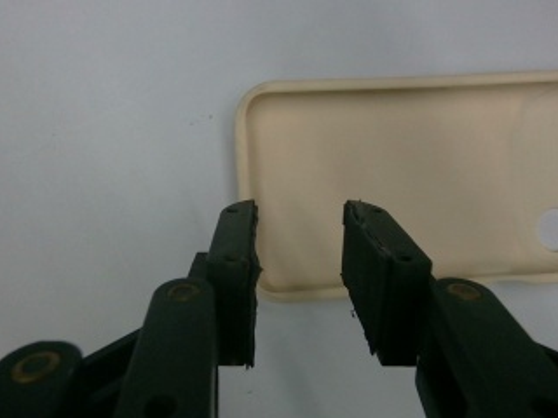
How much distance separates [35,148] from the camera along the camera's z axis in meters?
0.138

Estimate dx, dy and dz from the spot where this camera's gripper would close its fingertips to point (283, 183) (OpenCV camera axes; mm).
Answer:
(-4, -16, 34)

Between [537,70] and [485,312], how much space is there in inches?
5.35

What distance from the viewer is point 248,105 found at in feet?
0.475

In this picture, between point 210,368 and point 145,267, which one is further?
point 145,267

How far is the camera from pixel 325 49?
0.482ft

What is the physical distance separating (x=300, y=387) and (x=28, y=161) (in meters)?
0.136

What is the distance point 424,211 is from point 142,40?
0.127 m

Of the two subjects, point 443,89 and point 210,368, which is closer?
point 210,368

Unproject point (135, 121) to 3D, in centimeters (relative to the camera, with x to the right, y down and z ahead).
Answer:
(-5.4, -3.3, 14.1)

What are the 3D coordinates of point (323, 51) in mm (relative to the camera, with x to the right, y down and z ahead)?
(17, -61, 147)

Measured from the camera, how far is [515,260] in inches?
6.11

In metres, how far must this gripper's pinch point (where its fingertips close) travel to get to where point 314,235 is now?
0.036

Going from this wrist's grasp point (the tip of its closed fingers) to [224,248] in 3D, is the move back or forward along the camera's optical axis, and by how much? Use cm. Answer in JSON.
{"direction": "back", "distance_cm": 3.7}

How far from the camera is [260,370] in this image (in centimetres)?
14.8

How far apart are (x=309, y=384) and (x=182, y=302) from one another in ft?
0.344

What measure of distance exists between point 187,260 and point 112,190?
0.127ft

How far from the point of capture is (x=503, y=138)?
0.154 m

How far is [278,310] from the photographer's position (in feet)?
0.485

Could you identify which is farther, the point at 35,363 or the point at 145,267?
the point at 145,267

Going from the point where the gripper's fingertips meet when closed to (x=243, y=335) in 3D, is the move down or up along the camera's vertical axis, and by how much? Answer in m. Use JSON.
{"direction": "down", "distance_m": 0.017}

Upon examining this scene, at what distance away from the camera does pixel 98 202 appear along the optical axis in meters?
0.141

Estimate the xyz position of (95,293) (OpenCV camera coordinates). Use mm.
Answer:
(-70, 32, 142)

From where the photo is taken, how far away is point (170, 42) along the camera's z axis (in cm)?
14.2

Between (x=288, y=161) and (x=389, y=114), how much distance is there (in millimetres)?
44
